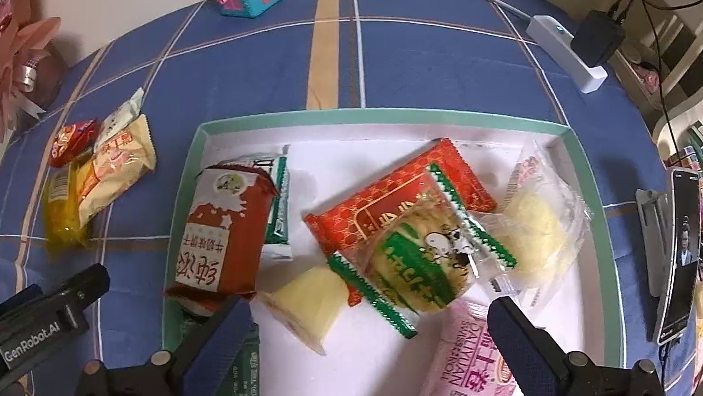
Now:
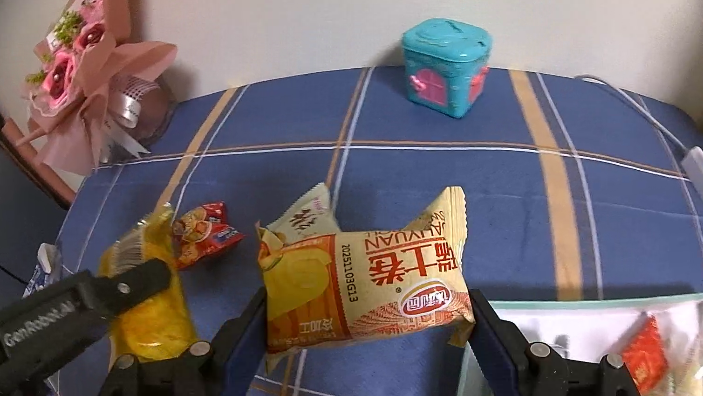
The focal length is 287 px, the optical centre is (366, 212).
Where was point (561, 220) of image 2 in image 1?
[321, 66]
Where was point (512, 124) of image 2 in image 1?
[300, 10]
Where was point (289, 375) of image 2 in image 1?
[102, 230]
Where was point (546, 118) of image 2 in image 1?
[340, 1]
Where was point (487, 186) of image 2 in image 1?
[255, 56]
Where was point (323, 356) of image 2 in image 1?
[120, 206]
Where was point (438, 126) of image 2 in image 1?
[234, 26]
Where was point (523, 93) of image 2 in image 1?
out of view
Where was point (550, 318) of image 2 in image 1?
[288, 140]
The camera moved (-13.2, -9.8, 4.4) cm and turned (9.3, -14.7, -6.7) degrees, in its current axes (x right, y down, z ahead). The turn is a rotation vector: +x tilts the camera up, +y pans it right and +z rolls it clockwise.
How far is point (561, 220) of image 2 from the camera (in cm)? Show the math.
Match in image 1: (321, 66)
Lens distortion: too large to triangulate
Depth ~ 20.6 cm
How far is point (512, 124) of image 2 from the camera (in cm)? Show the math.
Match in image 1: (300, 10)
Lens distortion: too large to triangulate
Depth ~ 26.8 cm
